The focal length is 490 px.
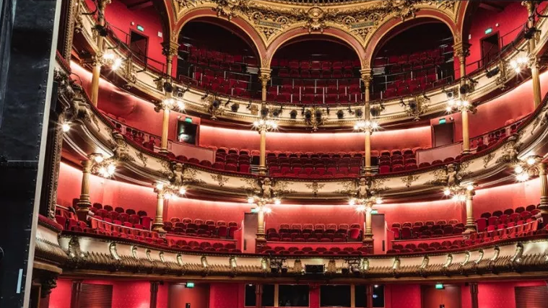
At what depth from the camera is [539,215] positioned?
13.8 m

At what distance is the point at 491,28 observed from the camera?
2129 cm

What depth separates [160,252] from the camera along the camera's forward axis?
15.8 m

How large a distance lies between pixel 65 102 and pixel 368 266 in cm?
1223

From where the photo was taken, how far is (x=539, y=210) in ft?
46.9

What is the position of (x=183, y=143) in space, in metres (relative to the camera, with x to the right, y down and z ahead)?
(-4.04, -0.43, 22.22)

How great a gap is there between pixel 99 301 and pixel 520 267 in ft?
39.8

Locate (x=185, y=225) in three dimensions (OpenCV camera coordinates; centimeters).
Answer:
(-356, 293, 2002)

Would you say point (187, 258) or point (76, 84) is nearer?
point (76, 84)

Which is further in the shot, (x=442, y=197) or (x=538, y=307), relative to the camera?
(x=442, y=197)

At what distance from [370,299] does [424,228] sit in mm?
3916

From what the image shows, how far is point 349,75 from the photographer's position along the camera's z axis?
2565 centimetres

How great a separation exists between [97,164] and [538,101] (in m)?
14.5

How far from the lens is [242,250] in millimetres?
21123

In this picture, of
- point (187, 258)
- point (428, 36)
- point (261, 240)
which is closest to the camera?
point (187, 258)

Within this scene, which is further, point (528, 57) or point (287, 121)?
point (287, 121)

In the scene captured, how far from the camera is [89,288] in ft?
48.9

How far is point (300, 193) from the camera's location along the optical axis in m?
21.3

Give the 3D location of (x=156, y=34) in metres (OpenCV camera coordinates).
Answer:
(-5.35, -5.44, 23.08)

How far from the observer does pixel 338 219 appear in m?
22.9

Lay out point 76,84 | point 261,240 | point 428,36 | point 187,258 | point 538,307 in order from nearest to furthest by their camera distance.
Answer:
point 76,84 < point 538,307 < point 187,258 < point 261,240 < point 428,36

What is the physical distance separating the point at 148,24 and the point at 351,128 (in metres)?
10.4

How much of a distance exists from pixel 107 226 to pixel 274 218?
28.6 feet
